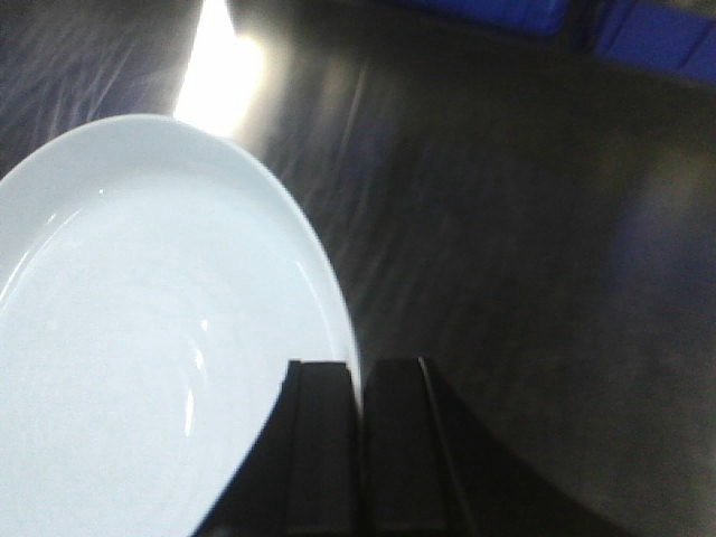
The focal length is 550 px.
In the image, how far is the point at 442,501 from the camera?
77 millimetres

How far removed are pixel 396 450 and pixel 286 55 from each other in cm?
25.5

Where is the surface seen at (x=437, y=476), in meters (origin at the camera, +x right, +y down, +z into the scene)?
(0.012, 0.033, 0.082)

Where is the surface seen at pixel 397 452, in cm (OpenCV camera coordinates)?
(0.6, 3.1, 8.7)

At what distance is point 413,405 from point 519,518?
1.24 inches

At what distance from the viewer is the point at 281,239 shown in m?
0.153

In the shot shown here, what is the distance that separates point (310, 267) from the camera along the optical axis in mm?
150

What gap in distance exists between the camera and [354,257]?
0.252m

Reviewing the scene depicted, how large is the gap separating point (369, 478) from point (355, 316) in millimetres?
159

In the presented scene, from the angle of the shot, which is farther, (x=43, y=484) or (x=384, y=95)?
(x=384, y=95)

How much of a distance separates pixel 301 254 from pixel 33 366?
92 mm

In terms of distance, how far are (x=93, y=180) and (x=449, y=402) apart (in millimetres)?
133

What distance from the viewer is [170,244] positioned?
166 millimetres

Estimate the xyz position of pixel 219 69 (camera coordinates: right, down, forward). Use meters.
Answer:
(-0.075, -0.098, 0.299)

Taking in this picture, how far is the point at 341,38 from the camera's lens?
11.89 inches

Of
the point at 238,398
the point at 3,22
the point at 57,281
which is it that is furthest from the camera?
the point at 3,22

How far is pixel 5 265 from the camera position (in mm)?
178

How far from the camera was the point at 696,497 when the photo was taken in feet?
0.673

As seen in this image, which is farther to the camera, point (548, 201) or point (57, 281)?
point (548, 201)

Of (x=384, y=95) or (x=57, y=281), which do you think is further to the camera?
(x=384, y=95)

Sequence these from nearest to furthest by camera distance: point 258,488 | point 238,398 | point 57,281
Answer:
point 258,488
point 238,398
point 57,281

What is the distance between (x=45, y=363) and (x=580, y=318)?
0.659 feet

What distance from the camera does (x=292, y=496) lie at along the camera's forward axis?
0.251 ft
